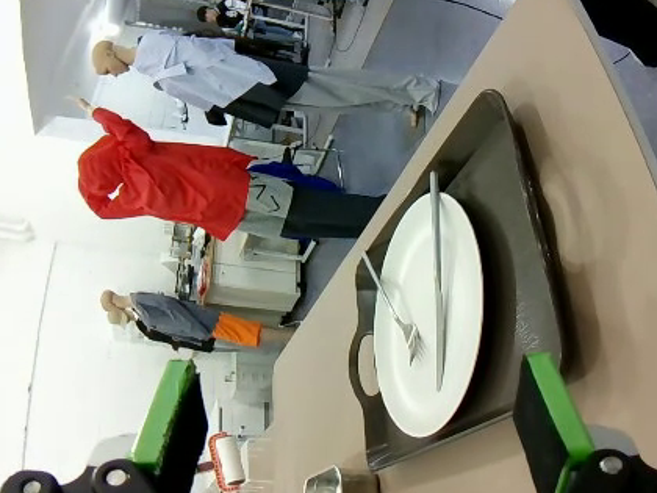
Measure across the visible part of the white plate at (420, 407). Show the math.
Actual size ≈ 25.0 cm
Edges: (428, 197), (428, 434)
Apparent size = 434 - 197 = 237 px
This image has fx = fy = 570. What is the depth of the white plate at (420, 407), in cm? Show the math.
Distance = focal length · actual size / apparent size = 570 · 25.0 / 237 = 60.1 cm
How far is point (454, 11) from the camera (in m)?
2.624
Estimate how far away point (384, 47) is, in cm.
354.7
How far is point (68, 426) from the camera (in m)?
4.507
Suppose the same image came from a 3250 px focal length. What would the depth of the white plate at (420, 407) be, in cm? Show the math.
Distance = focal length · actual size / apparent size = 3250 · 25.0 / 237 = 342.8 cm
